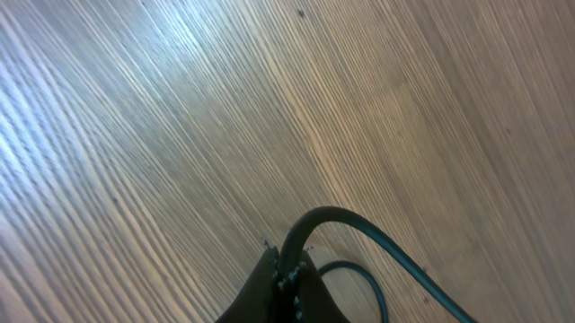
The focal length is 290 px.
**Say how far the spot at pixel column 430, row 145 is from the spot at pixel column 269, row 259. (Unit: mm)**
~210 millimetres

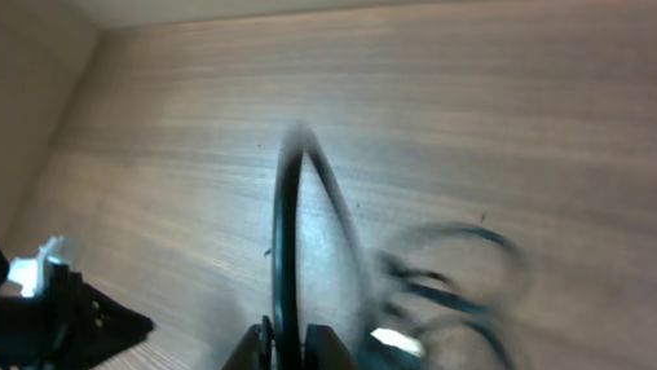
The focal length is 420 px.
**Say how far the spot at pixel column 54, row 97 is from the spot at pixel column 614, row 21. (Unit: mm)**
~918 millimetres

